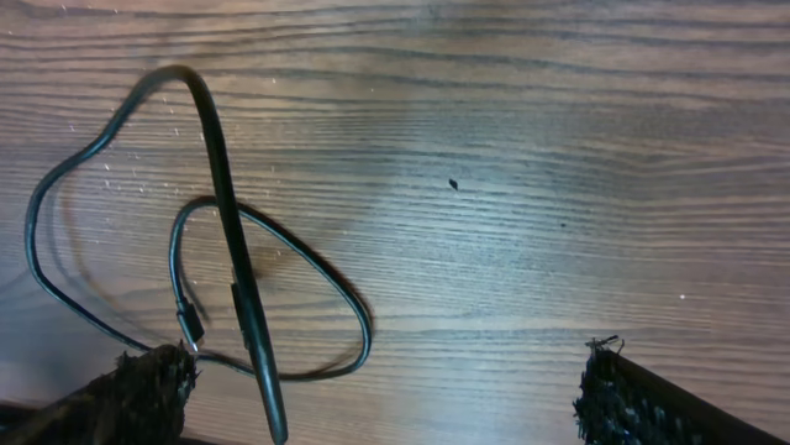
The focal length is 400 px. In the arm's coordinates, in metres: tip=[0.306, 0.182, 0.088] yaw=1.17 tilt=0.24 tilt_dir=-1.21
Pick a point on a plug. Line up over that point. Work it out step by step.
Plug: pixel (188, 313)
Where the gripper would land: (432, 179)
Gap right in the image ≈ -0.144 m
Gap up in the image ≈ -0.104 m
Image right, in the arm's axes = (cos(yaw), sin(yaw)) = (cos(1.17), sin(1.17)) = (0.390, 0.921)
Image up, in the arm's axes = (-sin(yaw), cos(yaw)) = (-0.921, 0.390)
Move = gap right × image right + gap up × image up = -0.144 × (0.390, 0.921) + (-0.104) × (-0.921, 0.390) = (0.040, -0.173) m
Goal = tip + move = (0.306, 0.182) + (0.040, -0.173) = (0.346, 0.009) m
Length of the move = √(0.040² + (-0.173)²) = 0.178 m
Lined up already (within 0.02 m)? 0.178 ≥ 0.02, so no
